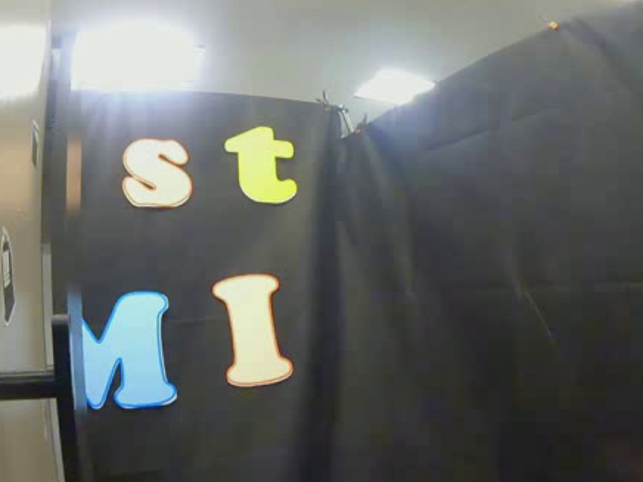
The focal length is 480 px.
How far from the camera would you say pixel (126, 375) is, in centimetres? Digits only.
91.9
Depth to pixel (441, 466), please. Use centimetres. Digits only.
81.8
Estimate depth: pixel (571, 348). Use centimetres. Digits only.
69.2
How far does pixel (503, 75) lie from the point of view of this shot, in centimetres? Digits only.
85.7
